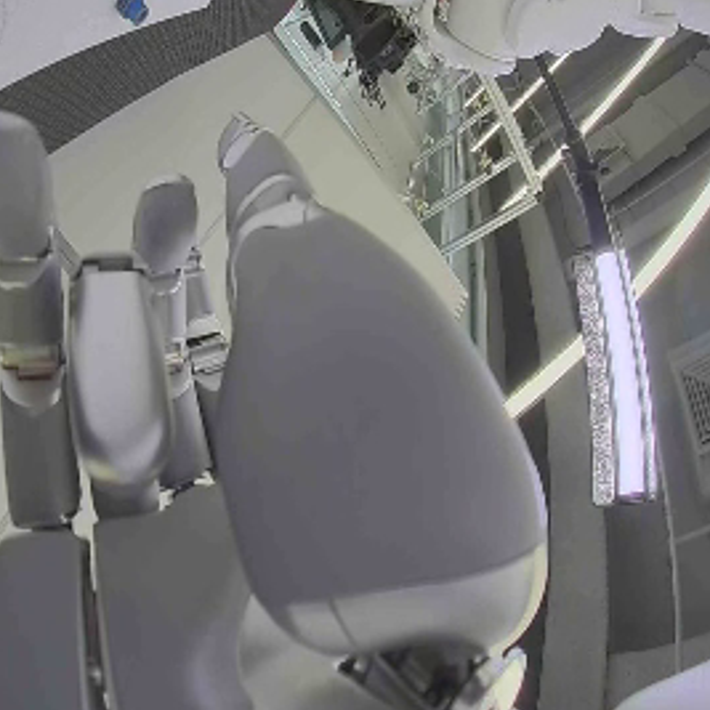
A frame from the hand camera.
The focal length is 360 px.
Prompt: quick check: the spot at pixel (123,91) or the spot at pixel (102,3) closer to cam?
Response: The spot at pixel (102,3)

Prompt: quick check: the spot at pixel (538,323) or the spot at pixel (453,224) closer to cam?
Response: The spot at pixel (538,323)

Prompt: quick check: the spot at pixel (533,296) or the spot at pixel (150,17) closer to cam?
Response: The spot at pixel (150,17)

